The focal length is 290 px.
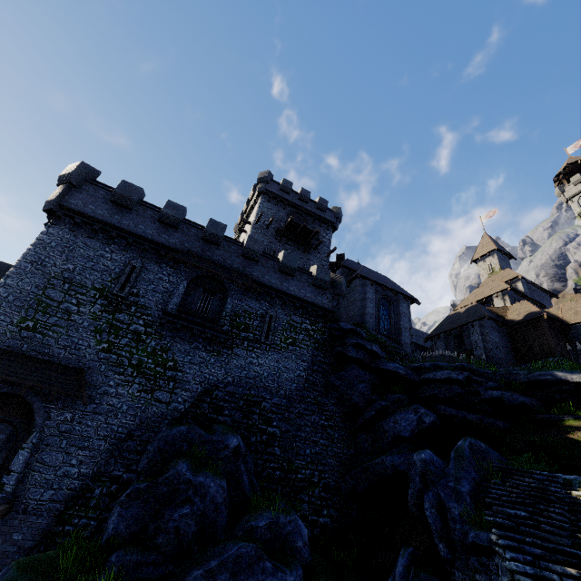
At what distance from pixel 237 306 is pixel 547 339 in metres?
25.8

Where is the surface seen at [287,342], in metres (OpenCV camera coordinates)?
(-0.22, 3.67, 20.42)

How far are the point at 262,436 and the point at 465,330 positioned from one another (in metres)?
22.6

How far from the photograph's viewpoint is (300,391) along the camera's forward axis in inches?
758

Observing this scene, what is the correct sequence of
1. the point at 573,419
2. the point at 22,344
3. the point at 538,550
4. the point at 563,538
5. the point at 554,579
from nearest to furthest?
1. the point at 554,579
2. the point at 538,550
3. the point at 563,538
4. the point at 22,344
5. the point at 573,419

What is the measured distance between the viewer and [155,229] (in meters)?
19.4

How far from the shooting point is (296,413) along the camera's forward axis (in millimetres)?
18141

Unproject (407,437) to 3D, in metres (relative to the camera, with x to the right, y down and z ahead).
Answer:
(6.82, 8.57, 16.98)

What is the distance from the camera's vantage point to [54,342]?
577 inches

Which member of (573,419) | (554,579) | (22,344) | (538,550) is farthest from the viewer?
(573,419)

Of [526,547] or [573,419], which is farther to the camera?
[573,419]

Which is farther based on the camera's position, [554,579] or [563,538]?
[563,538]

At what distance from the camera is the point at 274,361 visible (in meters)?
19.4

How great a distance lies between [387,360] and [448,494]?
10.6 meters

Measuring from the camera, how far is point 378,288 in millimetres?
26891

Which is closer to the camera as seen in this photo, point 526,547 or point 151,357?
point 526,547

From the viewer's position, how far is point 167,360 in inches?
652

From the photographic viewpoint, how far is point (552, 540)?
348 inches

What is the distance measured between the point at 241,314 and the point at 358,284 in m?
11.6

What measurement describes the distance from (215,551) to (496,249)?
4766cm

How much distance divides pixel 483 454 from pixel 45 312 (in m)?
23.0

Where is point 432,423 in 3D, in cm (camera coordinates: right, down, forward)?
(860, 805, 1759)

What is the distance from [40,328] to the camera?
48.1ft
